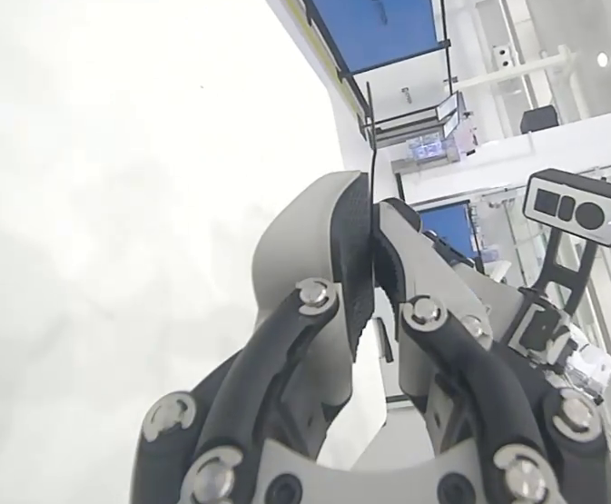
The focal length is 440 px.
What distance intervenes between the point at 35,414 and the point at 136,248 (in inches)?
3.69

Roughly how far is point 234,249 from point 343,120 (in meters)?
3.19

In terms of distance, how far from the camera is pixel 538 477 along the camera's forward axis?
0.198 ft

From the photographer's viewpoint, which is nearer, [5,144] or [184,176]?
[5,144]

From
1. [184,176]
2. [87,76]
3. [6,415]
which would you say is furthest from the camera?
[184,176]

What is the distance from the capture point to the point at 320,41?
3.06 metres

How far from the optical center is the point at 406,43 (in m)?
2.99

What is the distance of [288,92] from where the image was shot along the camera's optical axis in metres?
0.54

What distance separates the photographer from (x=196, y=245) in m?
0.31

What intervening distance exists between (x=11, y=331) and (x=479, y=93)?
6.04 meters

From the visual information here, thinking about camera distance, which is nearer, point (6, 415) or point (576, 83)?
point (6, 415)

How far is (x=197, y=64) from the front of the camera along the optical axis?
0.34m

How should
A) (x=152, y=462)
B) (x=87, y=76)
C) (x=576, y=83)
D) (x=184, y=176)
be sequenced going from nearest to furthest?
(x=152, y=462) < (x=87, y=76) < (x=184, y=176) < (x=576, y=83)

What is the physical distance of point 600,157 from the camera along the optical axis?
311.0cm

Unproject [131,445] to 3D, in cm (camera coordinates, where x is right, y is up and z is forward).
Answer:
(-8.3, -9.3, 22.9)

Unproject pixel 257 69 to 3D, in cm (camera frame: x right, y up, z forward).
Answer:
(-5.5, 20.9, 45.8)

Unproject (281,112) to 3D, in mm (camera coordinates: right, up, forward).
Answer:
(-29, 177, 507)

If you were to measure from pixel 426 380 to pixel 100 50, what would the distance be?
26.2 centimetres

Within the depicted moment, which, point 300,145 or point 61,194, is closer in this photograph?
point 61,194

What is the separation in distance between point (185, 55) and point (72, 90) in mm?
128

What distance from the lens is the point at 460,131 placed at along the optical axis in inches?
148.89

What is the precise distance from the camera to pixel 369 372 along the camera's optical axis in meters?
0.64

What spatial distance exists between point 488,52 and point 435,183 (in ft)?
9.34
